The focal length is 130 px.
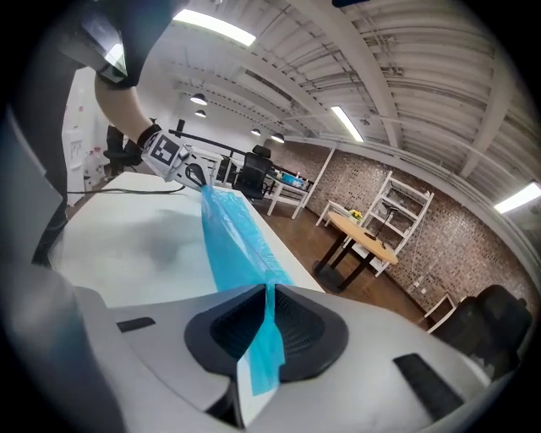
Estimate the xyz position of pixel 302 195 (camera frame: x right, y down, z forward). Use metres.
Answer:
(1.113, -0.861, 4.576)

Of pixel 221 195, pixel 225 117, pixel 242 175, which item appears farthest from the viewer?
pixel 225 117

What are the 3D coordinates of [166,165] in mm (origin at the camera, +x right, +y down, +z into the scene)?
(-231, -118, 219)

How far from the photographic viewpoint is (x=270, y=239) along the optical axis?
41.8 centimetres

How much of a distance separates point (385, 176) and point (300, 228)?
2.646m

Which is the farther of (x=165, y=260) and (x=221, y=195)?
(x=221, y=195)

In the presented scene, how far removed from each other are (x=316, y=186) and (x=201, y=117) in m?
5.927

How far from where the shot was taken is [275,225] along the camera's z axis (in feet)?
7.751

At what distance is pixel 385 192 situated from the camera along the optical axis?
2261 millimetres

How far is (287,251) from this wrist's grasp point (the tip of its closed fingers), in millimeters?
300

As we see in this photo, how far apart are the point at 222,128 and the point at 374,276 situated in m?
7.700

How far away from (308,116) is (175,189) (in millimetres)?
3827

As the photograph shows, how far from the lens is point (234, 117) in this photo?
5.010 m

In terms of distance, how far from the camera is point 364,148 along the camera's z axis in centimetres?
293.0

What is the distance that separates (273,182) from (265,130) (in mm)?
4167

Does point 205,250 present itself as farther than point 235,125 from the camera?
No

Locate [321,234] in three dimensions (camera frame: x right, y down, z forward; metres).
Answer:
(1.184, 0.370, 2.914)

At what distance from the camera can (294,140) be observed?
5219 mm

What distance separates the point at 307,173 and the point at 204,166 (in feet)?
15.976

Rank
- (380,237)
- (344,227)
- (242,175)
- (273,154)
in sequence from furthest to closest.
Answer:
(273,154) → (380,237) → (242,175) → (344,227)

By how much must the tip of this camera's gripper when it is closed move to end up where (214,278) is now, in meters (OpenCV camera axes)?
(-0.101, 0.058, 0.108)

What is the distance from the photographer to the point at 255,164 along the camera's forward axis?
2.152 m

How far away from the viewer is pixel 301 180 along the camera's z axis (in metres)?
2.760

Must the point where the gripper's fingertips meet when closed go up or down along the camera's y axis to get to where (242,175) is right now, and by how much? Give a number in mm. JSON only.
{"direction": "up", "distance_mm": 827}

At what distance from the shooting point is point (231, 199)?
0.572m

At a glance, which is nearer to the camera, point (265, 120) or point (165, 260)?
point (165, 260)

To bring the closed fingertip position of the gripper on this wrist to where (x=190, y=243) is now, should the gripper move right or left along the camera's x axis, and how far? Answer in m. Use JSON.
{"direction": "left", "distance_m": 0.181}
